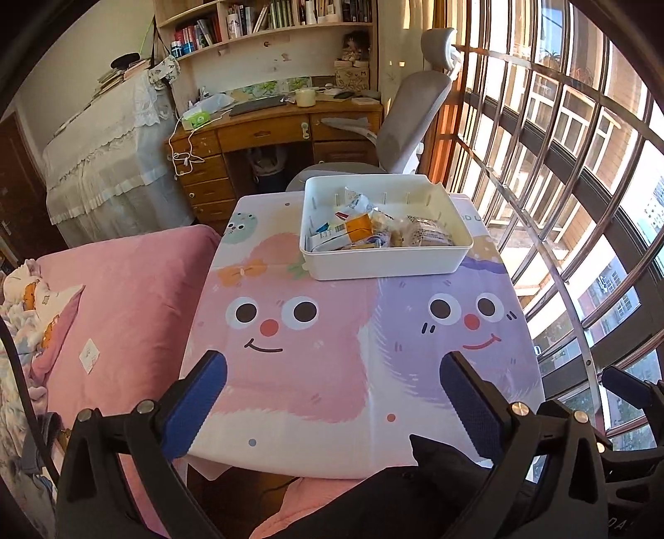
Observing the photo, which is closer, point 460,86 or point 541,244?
point 541,244

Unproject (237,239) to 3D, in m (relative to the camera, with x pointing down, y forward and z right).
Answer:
(-0.099, 0.579, -0.222)

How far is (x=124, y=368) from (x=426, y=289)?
2.618ft

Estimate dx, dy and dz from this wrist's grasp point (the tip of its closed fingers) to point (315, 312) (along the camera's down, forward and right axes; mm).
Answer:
(21, 319, -26)

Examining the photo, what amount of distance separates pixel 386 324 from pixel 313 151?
3.548ft

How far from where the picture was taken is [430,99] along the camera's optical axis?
52.1 cm

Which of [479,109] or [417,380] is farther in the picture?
[479,109]

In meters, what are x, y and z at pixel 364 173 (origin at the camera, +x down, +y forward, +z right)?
(-0.484, 1.066, 0.153)

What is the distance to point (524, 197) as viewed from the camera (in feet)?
1.605

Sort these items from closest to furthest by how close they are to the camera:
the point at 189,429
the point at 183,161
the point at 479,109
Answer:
the point at 189,429
the point at 479,109
the point at 183,161

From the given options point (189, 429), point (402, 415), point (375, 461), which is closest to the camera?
point (189, 429)

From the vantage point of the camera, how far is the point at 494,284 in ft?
1.497

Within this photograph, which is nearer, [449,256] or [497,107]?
[449,256]

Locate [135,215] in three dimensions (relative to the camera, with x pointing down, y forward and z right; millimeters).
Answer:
(-448, 1320, -1322)

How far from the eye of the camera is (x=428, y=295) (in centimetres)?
45.4

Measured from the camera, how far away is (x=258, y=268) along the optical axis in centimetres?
51.9

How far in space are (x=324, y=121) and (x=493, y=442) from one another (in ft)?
4.117

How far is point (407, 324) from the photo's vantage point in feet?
1.390

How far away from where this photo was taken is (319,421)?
1.110ft

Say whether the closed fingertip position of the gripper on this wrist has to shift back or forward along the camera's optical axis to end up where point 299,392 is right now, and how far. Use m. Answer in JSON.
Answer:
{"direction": "forward", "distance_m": 0.237}

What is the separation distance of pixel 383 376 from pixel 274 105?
1330 millimetres

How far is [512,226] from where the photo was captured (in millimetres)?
564

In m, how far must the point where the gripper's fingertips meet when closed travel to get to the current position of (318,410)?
0.271

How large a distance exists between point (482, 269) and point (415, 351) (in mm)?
252

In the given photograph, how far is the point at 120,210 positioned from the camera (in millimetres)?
1247

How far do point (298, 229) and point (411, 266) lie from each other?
10.87 inches

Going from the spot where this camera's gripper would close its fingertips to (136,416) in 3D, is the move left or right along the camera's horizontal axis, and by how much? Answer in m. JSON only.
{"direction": "left", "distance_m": 0.066}
